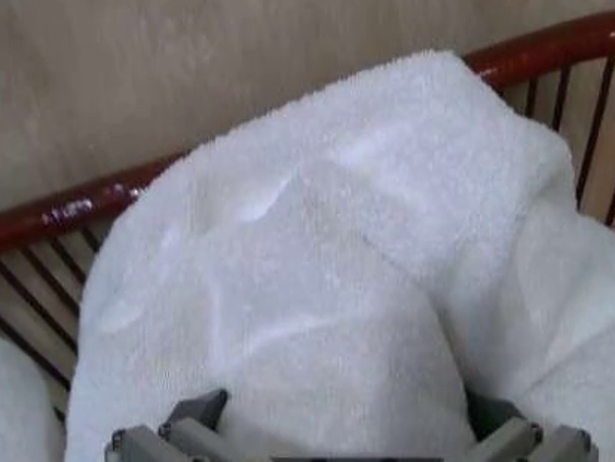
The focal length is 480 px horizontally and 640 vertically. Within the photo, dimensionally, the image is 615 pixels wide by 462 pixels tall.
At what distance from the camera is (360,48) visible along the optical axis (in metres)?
0.250

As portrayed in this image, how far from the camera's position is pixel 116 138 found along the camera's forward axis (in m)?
0.259

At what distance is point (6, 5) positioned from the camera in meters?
0.213

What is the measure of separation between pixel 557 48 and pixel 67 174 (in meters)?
0.256

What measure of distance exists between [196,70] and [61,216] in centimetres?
8.7

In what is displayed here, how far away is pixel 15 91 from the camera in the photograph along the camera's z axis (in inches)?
9.21

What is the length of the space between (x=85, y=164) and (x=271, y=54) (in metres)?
0.111

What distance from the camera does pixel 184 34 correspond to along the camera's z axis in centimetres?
23.4

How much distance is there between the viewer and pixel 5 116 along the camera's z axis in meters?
0.240

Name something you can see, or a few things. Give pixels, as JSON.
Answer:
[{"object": "white towel", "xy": [330, 284]}]

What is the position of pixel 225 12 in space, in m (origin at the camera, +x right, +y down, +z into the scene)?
(-0.039, -0.078, 0.231)

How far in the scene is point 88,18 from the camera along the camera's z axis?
22.2 centimetres

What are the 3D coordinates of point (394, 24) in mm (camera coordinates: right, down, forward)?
(45, -79, 246)

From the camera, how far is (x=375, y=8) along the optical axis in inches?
9.43
